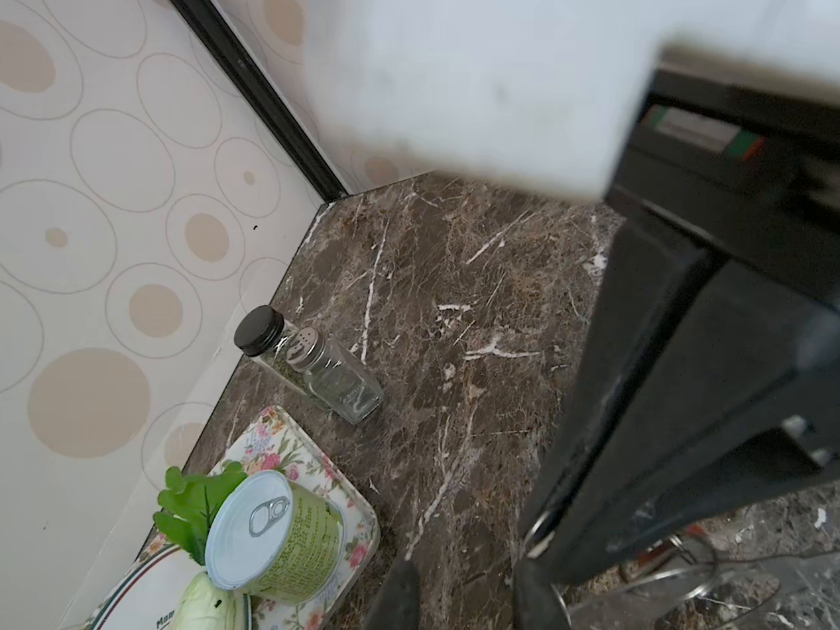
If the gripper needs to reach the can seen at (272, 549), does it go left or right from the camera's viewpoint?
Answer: left
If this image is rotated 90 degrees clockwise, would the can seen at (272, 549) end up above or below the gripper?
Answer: above
